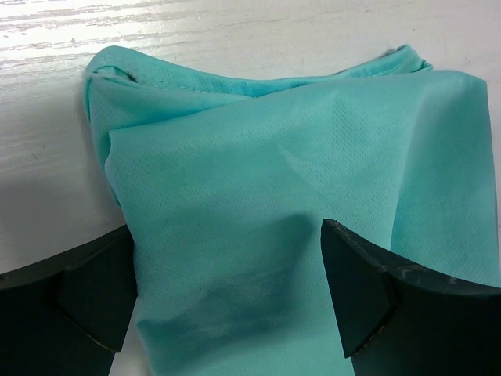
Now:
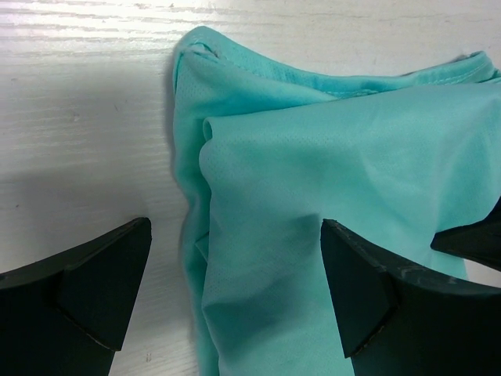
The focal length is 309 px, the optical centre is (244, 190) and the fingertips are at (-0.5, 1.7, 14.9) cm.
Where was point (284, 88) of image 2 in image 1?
[209, 99]
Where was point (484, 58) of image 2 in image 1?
[409, 51]
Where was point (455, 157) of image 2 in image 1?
[394, 144]
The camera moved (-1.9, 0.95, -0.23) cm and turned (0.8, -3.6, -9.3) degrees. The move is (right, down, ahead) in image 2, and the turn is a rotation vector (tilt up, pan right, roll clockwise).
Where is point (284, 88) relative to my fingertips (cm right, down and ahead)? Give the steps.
Match in image 1: (209, 99)
Lens distortion: small
Corrected for the turn = (209, 99) rotated by (-0.8, 3.6, 9.3) degrees = (243, 101)
Parallax in x = 243 − 284 = -41 px
Pixels from centre = 243 − 244 = -1 px
Depth = (focal length × move right − pixels from centre × move ahead) / parallax = (309 × (-1.9) − (-1) × (-0.23)) / (-41) = (-587.1 − 0.23) / (-41) = -587.33 / (-41) = 14.3 cm
Right of the camera = (x − centre x) × depth / focal length = (284 − 244) × 14.3 / 309 = 1.9 cm
Down from the camera = (y − centre y) × depth / focal length = (88 − 190) × 14.3 / 309 = -4.7 cm
Offset = (right, down, depth) − fingertips = (1.9, -4.7, 14.3) − (-0.5, 1.7, 14.9) = (2.4, -6.4, -0.6) cm
Between the fingers? no
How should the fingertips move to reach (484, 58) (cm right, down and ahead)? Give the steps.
Match in image 1: (409, 51)
Lens distortion: small
Corrected for the turn = (409, 51) rotated by (-0.8, 3.6, 9.3) degrees = (455, 82)
Parallax in x = 455 − 484 = -29 px
Pixels from centre = 455 − 244 = 211 px
Depth = (focal length × move right − pixels from centre × move ahead) / parallax = (309 × (-1.9) − 211 × (-0.23)) / (-29) = (-587.1 − (-48.53)) / (-29) = -538.57 / (-29) = 18.6 cm
Right of the camera ≈ 14.6 cm
Down from the camera ≈ -8.1 cm
Offset = (right, down, depth) − fingertips = (14.6, -8.1, 18.6) − (-0.5, 1.7, 14.9) = (15.1, -9.8, 3.7) cm
Between the fingers? no
